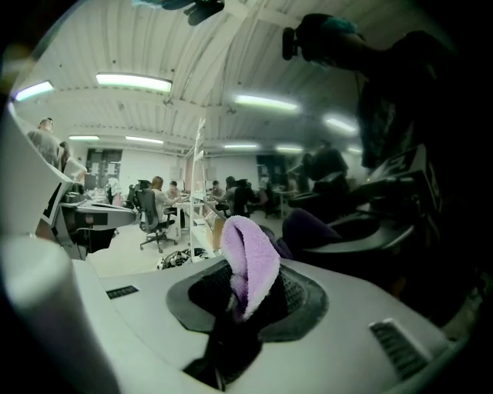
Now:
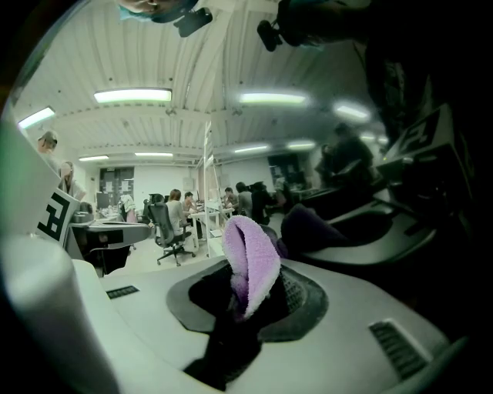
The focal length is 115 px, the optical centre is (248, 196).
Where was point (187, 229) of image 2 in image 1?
[171, 217]
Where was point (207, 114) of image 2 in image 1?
[203, 107]
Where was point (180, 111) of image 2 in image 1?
[177, 101]
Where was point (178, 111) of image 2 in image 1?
[175, 102]
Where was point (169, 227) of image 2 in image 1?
[154, 213]
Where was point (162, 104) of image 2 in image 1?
[160, 92]
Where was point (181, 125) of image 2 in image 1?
[175, 115]
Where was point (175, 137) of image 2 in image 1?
[168, 125]
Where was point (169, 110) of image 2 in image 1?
[166, 100]
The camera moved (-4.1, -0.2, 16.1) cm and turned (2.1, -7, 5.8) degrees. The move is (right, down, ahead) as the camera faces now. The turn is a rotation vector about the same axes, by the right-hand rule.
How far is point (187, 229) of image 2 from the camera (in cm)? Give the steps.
Same point in image 1: (171, 217)
Lens distortion: too large to triangulate
Depth ≈ 212.3 cm
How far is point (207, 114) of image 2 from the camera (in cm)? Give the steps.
Same point in image 1: (203, 107)
Lens distortion: too large to triangulate
Depth ≈ 227.5 cm
